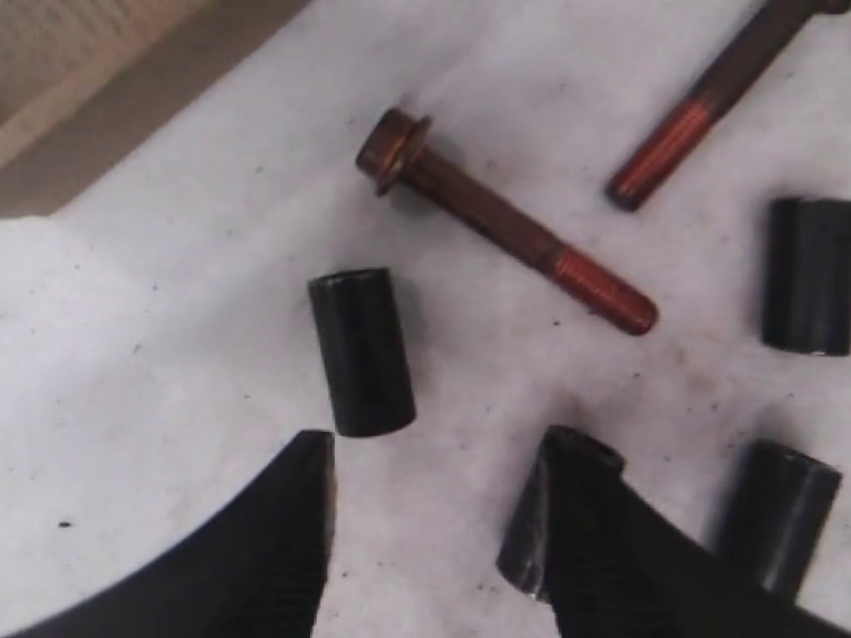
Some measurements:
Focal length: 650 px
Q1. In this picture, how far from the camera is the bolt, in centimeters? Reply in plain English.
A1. The camera's distance to the bolt comes out to 14.3 centimetres.

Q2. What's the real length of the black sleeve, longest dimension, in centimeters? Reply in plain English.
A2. Measured end to end, the black sleeve is approximately 3.5 centimetres.

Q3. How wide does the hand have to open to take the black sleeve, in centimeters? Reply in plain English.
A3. To grasp the black sleeve, the gripper must open about 1.8 centimetres.

